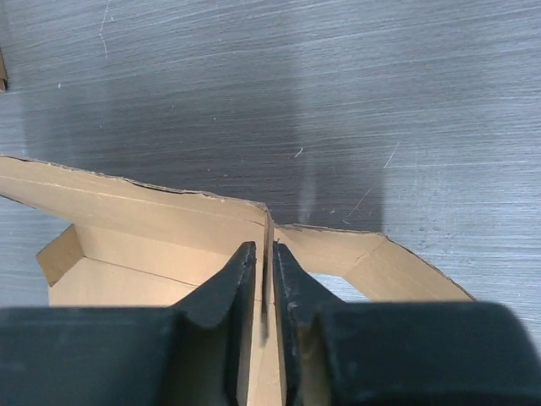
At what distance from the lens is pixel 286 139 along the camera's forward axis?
1.153ft

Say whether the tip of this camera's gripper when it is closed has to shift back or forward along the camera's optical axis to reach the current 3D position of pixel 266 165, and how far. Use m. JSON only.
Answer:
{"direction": "forward", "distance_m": 0.214}

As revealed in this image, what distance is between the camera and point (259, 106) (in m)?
0.35

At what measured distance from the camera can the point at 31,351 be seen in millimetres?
32

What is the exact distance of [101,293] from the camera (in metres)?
0.41

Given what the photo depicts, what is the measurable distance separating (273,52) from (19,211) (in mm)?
424

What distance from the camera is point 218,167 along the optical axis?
1.243ft

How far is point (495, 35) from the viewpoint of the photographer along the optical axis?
285 mm

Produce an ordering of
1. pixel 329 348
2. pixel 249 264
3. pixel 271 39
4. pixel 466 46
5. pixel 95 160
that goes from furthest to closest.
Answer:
1. pixel 95 160
2. pixel 271 39
3. pixel 466 46
4. pixel 249 264
5. pixel 329 348

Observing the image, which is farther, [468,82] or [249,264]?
[468,82]

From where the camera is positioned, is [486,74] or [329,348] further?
[486,74]

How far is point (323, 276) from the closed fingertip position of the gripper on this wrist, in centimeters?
23.9

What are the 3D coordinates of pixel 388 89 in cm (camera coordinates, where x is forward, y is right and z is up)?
(31.6, 11.7, 11.3)

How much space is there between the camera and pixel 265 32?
33.5 cm

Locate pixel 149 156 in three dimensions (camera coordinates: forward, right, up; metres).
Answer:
(0.400, -0.141, 0.061)

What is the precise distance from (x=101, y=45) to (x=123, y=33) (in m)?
0.03

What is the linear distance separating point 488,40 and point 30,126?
533 millimetres

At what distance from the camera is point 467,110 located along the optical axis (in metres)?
0.30

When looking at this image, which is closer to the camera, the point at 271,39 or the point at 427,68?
the point at 427,68

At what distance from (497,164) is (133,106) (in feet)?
1.28

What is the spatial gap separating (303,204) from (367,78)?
14.1 centimetres

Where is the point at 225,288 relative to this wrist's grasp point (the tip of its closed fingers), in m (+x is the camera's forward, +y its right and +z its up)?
(-0.059, -0.009, -0.004)

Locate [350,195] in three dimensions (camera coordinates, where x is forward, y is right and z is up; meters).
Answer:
(0.347, 0.088, 0.012)

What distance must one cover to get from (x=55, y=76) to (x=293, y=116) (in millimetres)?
310

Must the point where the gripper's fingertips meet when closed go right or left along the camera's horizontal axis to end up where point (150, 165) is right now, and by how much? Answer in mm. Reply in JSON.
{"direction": "left", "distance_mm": 137}

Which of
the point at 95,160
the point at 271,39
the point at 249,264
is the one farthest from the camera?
the point at 95,160

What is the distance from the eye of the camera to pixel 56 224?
46.3 centimetres
